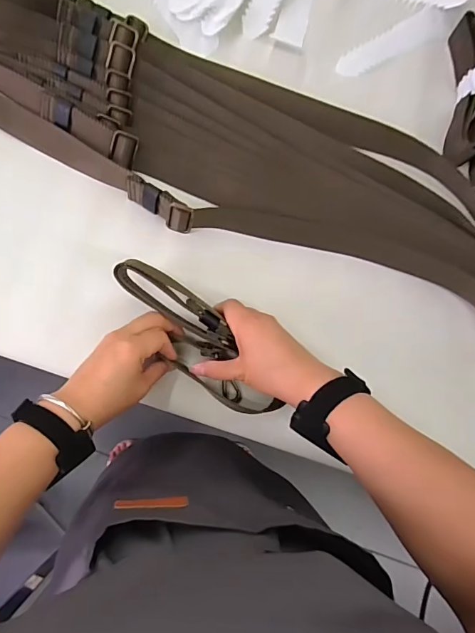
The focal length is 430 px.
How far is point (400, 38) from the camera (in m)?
0.569
